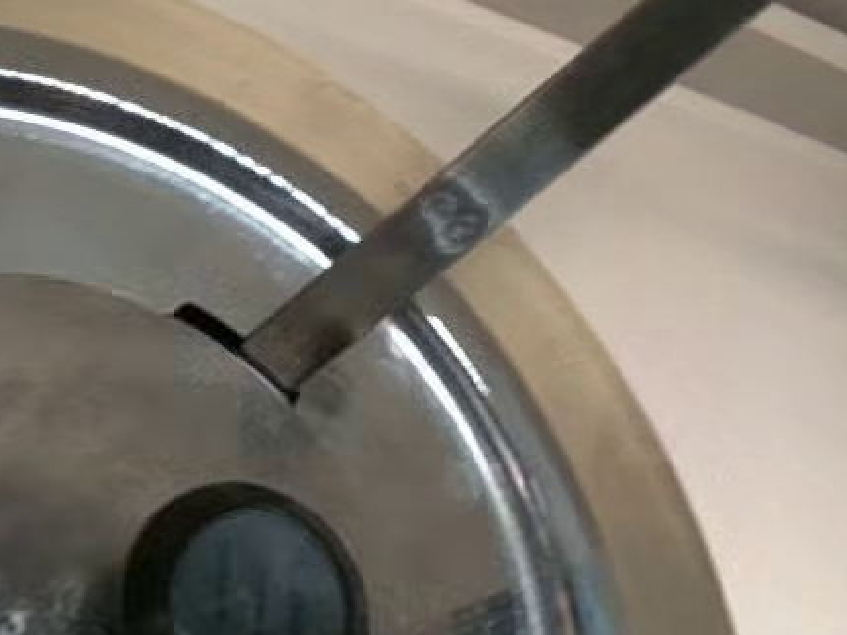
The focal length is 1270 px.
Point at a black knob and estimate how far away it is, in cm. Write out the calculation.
Pixel: (246, 612)
Endpoints: (118, 616), (367, 610)
Span in the image = √((367 - 118)² + (616 - 610)²) = 249 px
Real span ≈ 4.3 cm
Distance = focal length × real span / span in the image = 1270 × 4.3 / 249 = 21.9 cm
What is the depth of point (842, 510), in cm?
31.7
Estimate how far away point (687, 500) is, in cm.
29.0
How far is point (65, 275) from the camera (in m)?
0.245
